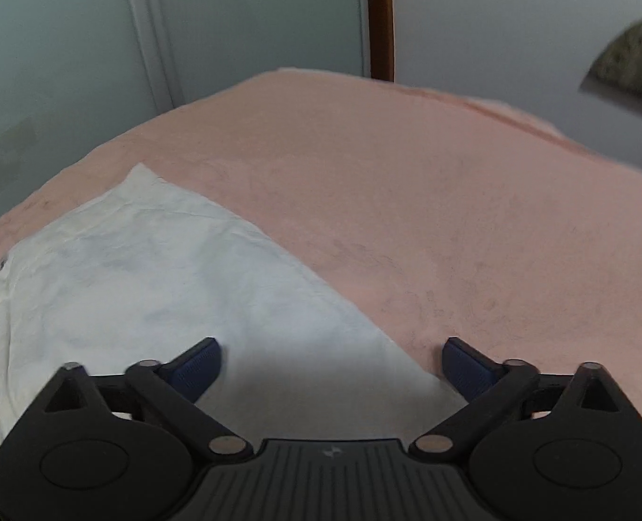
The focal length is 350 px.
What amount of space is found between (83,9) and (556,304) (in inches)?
37.53

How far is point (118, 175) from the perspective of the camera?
338 millimetres

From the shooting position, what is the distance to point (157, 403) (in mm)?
71

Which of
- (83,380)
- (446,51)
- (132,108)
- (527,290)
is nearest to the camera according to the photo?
(83,380)

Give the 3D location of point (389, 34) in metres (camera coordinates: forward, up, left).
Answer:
(1.128, 0.866, -0.256)

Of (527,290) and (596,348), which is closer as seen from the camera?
(596,348)

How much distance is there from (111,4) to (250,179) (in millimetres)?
704

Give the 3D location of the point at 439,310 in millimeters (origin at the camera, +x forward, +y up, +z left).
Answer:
(198, -30, -70)

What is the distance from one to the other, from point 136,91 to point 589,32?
1246 mm

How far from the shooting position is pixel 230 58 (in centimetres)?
87.8

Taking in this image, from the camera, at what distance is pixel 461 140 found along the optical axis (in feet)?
1.090

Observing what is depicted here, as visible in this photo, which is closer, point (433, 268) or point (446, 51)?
point (433, 268)

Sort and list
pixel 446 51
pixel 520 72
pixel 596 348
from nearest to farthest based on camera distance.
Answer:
1. pixel 596 348
2. pixel 520 72
3. pixel 446 51

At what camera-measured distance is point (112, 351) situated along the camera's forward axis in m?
0.151

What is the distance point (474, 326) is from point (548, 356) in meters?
0.050

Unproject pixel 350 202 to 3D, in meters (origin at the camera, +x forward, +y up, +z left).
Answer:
(0.274, 0.046, -0.023)

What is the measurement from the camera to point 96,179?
13.38 inches

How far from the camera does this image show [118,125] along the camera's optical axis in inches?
28.75

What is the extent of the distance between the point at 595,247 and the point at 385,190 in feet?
0.606

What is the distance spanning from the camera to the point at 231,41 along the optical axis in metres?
0.847

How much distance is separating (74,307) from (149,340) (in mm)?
59

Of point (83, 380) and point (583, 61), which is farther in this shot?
point (583, 61)

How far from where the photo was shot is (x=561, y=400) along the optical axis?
2.49 inches
